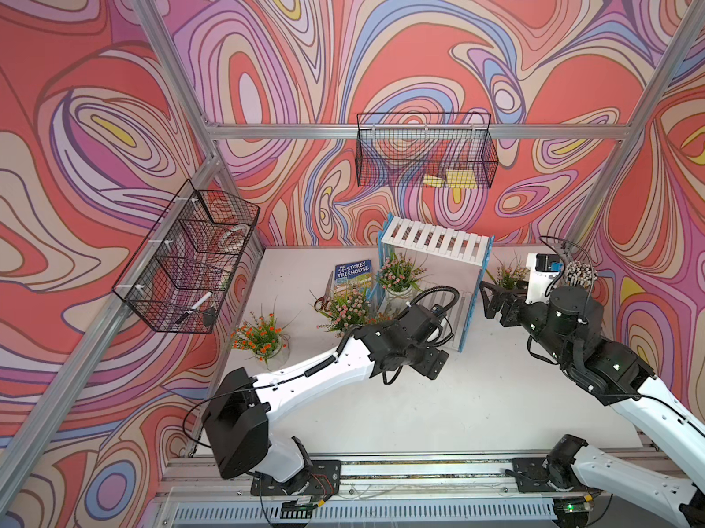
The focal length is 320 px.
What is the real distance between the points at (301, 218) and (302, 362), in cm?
78.6
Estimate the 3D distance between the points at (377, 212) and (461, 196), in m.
0.297
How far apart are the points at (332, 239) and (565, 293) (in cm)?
92.0
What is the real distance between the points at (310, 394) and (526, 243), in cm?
107.2
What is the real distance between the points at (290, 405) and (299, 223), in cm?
85.5
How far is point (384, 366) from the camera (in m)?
0.549
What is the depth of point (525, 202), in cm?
113.8
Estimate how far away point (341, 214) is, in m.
1.161
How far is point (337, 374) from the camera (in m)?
0.488
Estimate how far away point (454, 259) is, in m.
0.827
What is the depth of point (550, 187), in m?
1.087
